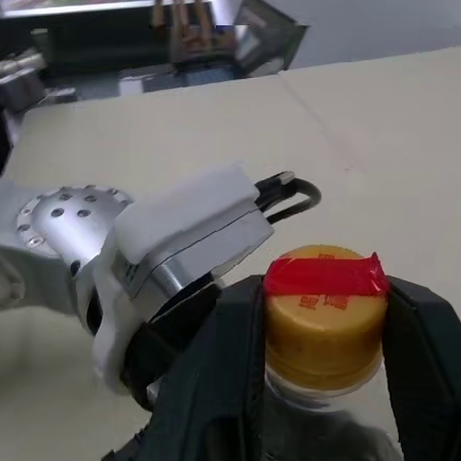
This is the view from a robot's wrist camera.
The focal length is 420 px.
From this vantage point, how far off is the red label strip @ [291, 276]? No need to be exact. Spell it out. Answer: Nine centimetres.
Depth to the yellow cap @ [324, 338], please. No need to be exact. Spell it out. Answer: Eight centimetres.
